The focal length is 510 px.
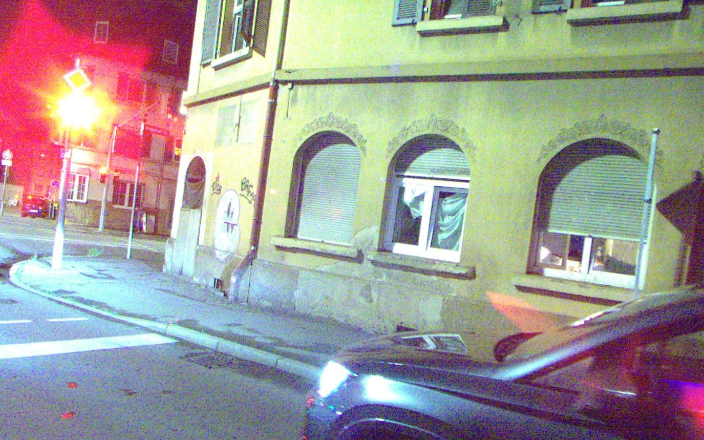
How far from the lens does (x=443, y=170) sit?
7.66 meters

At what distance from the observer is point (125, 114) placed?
3099cm

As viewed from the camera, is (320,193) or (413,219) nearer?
(320,193)

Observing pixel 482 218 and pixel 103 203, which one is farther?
pixel 103 203

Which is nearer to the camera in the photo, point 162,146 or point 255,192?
point 255,192

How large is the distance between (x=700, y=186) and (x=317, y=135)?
5482mm

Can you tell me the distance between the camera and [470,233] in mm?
7139

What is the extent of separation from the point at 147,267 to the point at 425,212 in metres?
8.76

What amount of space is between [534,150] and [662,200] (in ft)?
5.39

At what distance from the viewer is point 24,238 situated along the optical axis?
17.6 meters

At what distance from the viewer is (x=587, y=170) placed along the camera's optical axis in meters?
6.72

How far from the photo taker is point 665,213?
19.8 ft

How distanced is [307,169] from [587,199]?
447cm

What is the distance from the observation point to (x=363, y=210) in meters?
7.98

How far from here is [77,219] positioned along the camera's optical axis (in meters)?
30.0

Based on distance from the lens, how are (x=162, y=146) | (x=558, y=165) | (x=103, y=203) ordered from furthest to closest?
(x=162, y=146) → (x=103, y=203) → (x=558, y=165)

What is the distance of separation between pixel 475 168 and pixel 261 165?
12.3 feet

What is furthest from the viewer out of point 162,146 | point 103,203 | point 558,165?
point 162,146

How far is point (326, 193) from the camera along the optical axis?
28.2ft

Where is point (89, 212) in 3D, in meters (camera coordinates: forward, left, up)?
(30.19, 15.53, 0.43)

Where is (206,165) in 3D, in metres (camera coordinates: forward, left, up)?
(11.06, 3.17, 1.12)

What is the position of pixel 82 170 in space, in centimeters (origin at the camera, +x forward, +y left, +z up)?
(3013, 1586, 278)

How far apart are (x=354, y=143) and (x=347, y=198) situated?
88cm
